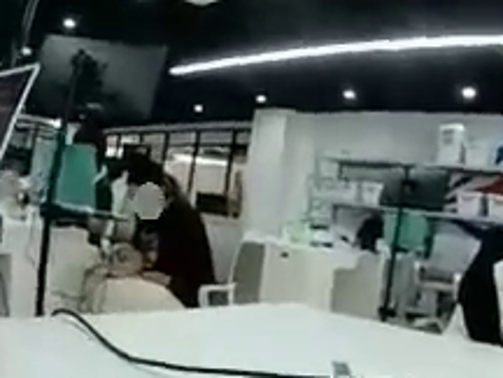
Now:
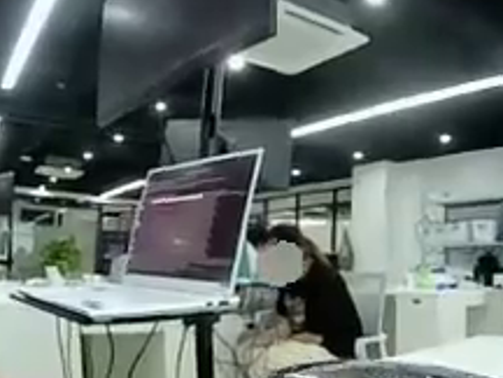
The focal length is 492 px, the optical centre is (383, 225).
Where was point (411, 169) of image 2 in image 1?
[312, 120]
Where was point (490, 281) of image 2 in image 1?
[369, 245]
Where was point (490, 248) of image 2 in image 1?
[377, 212]
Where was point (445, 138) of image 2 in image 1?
[349, 95]
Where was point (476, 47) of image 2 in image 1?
[390, 7]
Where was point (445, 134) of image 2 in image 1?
[349, 90]
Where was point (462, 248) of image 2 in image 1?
[350, 208]
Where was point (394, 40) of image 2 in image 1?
out of view
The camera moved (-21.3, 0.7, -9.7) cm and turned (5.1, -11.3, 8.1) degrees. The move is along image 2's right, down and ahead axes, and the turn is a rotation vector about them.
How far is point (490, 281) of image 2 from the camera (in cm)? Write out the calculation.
Match in image 1: (369, 245)
Lens distortion: small
Corrected for the turn = (369, 245) rotated by (-5.1, 11.3, -8.1) degrees = (473, 285)
Shift in x = 473 − 490 = -17 px
Pixels from centre = 473 − 383 = 90 px
Depth = (focal length × move right − pixels from centre × move ahead) / shift = (492 × (-21.3) − 90 × (-9.7)) / (-17) = (-10479.6 − (-873)) / (-17) = -9606.6 / (-17) = 565.1 cm
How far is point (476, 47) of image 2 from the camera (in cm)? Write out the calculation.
Match in image 1: (390, 7)
Lens distortion: too large to triangulate
Depth ≈ 415.9 cm
